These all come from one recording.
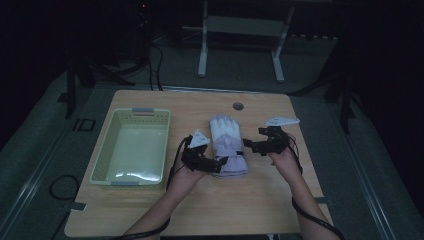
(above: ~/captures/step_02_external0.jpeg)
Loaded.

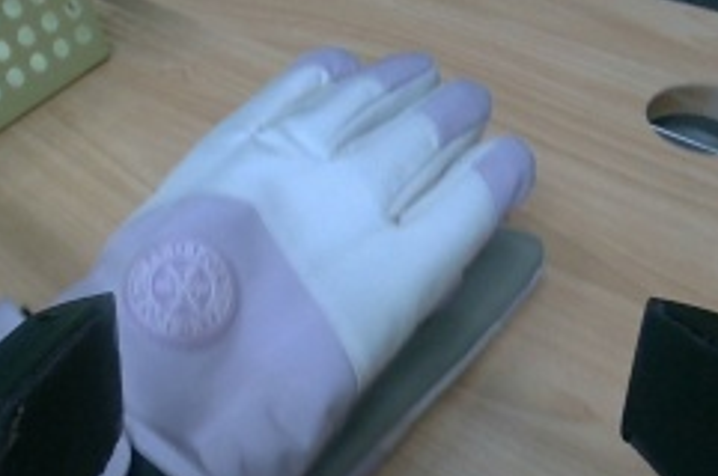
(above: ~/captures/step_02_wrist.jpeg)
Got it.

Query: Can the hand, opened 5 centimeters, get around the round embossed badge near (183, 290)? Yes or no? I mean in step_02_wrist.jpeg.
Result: Yes
